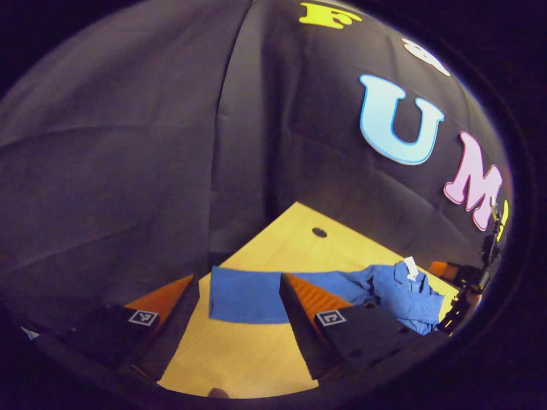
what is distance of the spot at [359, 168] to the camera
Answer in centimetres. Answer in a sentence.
In this image, the depth of the spot at [359, 168] is roughly 56.1 centimetres.

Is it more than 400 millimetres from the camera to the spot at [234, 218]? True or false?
True

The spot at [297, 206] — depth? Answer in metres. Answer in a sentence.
Relative to the camera, the spot at [297, 206] sits at a depth of 0.672 metres.

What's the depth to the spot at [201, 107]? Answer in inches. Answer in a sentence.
The spot at [201, 107] lies at roughly 18.7 inches from the camera.

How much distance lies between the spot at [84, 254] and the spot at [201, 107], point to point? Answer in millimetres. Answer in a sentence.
Measured in 3D, the distance from the spot at [84, 254] to the spot at [201, 107] is 631 millimetres.

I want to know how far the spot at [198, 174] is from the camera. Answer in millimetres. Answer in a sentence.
The range from the camera to the spot at [198, 174] is 564 millimetres.

